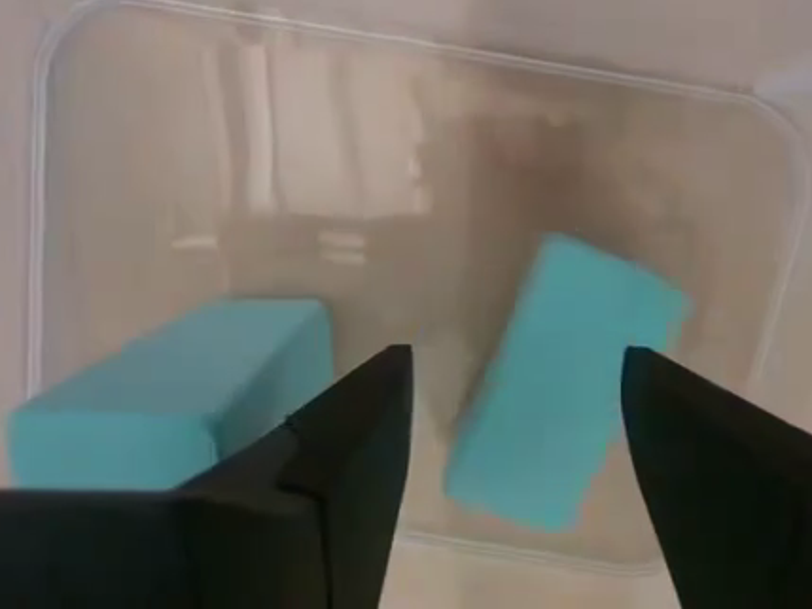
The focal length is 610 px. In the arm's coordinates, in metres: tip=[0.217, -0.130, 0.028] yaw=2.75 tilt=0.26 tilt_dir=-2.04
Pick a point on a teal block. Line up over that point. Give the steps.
Teal block: pixel (540, 430)
Going straight down, the gripper lands at: (505, 353)
Gap right in the picture ≈ 0.008 m
Gap up in the picture ≈ -0.017 m
Picture right, in the arm's axes = (cos(yaw), sin(yaw)) = (cos(2.75), sin(2.75)) = (-0.924, 0.382)
Picture up, in the arm's axes = (-sin(yaw), cos(yaw)) = (-0.382, -0.924)
Move = gap right × picture right + gap up × picture up = 0.008 × (-0.924, 0.382) + (-0.017) × (-0.382, -0.924) = (-0.001, 0.019) m
Goal = tip + move = (0.217, -0.130) + (-0.001, 0.019) = (0.216, -0.111) m
Distance to move = √((-0.001)² + 0.019²) = 0.019 m
Lined up already (within 0.02 m)? 0.019 < 0.02, so yes
